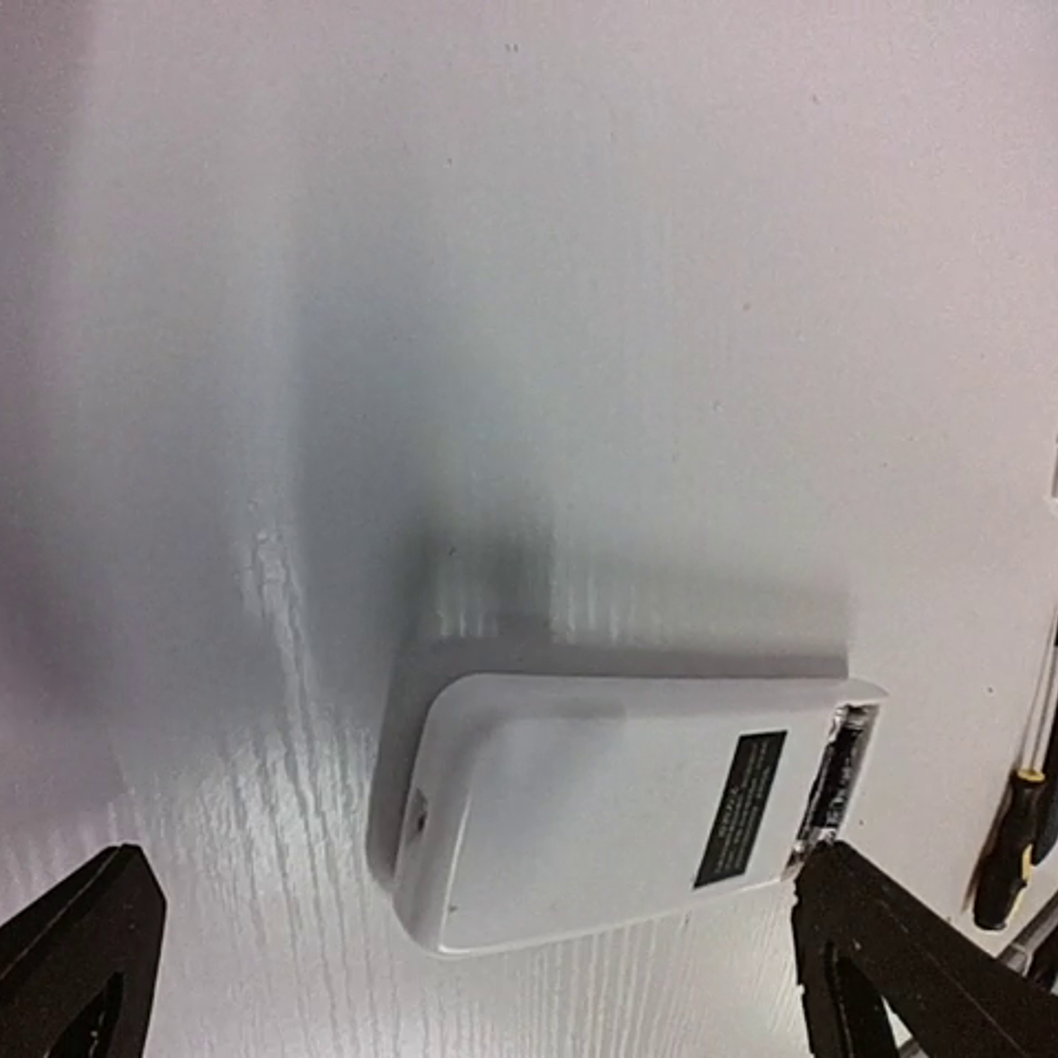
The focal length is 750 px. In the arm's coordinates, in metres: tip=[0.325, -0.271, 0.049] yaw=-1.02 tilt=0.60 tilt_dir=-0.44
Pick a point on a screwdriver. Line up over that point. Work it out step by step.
Screwdriver: pixel (1008, 865)
Where the gripper would land: (364, 789)
Error right in the image ≈ 0.294 m
Error up in the image ≈ -0.131 m
Image right, in the arm's axes = (cos(yaw), sin(yaw)) = (cos(-1.02), sin(-1.02)) = (0.523, -0.852)
Image up, in the arm's axes = (-sin(yaw), cos(yaw)) = (0.852, 0.523)
Move = error right × image right + error up × image up = 0.294 × (0.523, -0.852) + (-0.131) × (0.852, 0.523) = (0.042, -0.319) m
Goal = tip + move = (0.325, -0.271) + (0.042, -0.319) = (0.367, -0.590) m
Distance to move = √(0.042² + (-0.319)²) = 0.322 m
Lined up already (within 0.02 m)? 0.322 ≥ 0.02, so no
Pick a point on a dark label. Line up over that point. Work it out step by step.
Dark label: pixel (757, 750)
Where the gripper would land: (364, 789)
Error right in the image ≈ 0.079 m
Error up in the image ≈ -0.004 m
Image right, in the arm's axes = (cos(yaw), sin(yaw)) = (cos(-1.02), sin(-1.02)) = (0.523, -0.852)
Image up, in the arm's axes = (-sin(yaw), cos(yaw)) = (0.852, 0.523)
Move = error right × image right + error up × image up = 0.079 × (0.523, -0.852) + (-0.004) × (0.852, 0.523) = (0.038, -0.069) m
Goal = tip + move = (0.325, -0.271) + (0.038, -0.069) = (0.363, -0.340) m
Distance to move = √(0.038² + (-0.069)²) = 0.079 m
Lined up already (within 0.02 m)? 0.079 ≥ 0.02, so no
